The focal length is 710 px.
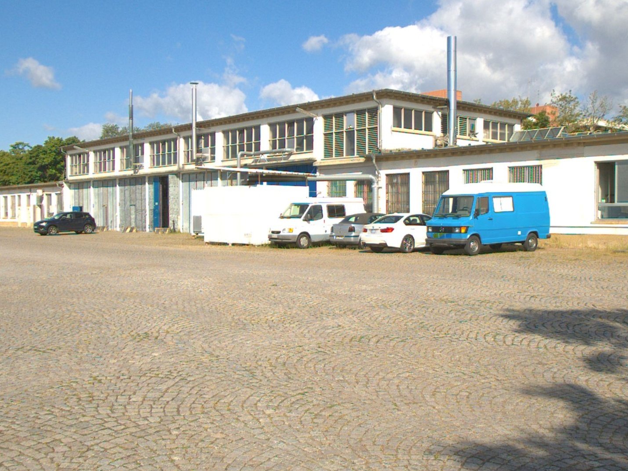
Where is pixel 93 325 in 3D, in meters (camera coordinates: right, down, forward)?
(-2.94, 1.14, 9.54)

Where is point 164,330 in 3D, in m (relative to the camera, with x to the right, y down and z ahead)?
(-1.92, 1.17, 9.20)

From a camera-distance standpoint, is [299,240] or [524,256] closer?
[524,256]

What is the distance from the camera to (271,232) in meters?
31.2

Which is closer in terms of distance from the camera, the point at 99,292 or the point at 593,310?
the point at 593,310

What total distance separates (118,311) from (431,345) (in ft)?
16.1

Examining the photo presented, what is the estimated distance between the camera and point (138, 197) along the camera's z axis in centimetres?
5675

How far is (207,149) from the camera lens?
48804mm

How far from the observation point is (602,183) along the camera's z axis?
92.2 feet

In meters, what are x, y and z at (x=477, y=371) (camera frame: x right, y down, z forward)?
(1.69, 1.34, 7.30)

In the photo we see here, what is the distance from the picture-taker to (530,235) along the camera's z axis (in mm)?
26252

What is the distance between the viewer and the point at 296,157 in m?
41.6

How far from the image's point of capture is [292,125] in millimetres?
44993

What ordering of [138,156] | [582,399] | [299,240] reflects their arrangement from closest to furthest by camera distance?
[582,399], [299,240], [138,156]

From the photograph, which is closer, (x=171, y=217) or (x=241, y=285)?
(x=241, y=285)

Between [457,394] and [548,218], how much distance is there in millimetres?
21968

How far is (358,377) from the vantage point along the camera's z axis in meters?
6.96

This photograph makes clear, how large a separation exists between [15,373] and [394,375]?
3.69m

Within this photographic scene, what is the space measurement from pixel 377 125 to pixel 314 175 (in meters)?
5.12

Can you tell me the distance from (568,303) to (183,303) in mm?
6696

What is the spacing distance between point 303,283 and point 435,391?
27.4ft

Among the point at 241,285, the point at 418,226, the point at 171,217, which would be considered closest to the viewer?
the point at 241,285

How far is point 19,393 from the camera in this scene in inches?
240
